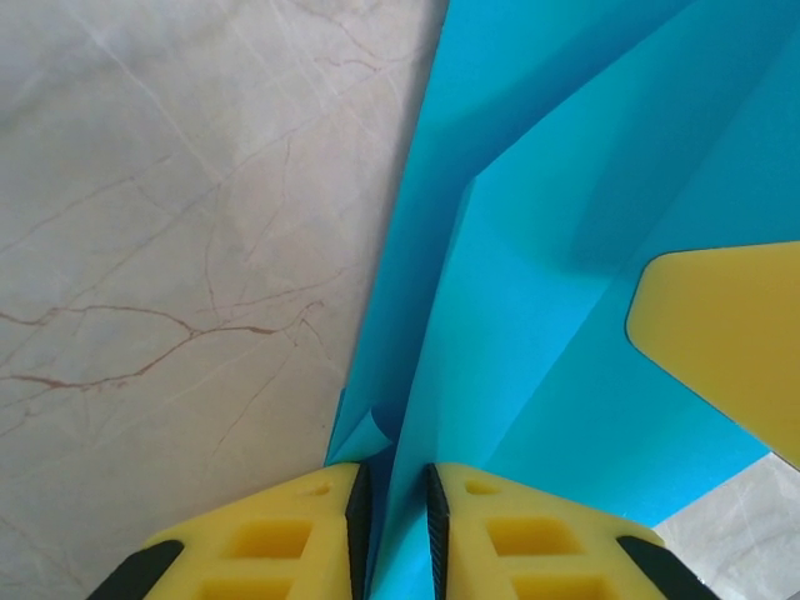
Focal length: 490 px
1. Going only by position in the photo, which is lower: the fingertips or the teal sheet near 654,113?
In the photo, the fingertips appear lower than the teal sheet near 654,113.
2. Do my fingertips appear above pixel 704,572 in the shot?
Yes.
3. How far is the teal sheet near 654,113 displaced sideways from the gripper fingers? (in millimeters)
Just about 48 mm to the right.
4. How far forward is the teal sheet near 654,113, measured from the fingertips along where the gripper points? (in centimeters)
Close to 2.8 cm.
